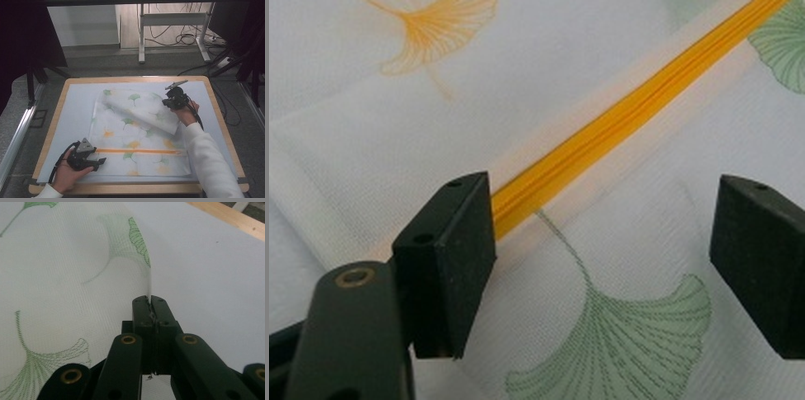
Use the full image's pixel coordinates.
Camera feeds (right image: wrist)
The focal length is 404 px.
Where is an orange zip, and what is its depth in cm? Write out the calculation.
Pixel: (629, 117)
Edge pixels: (629, 93), (650, 120)
Size in pixels = sqrt((650 - 629)^2 + (120 - 93)^2) = 34 px
Physical size: about 1.2 cm
Depth = focal length * physical size / size in pixels = 404 * 1.2 / 34 = 14.3 cm
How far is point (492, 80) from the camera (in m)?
0.136
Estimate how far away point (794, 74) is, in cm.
14.5
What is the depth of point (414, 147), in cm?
12.5
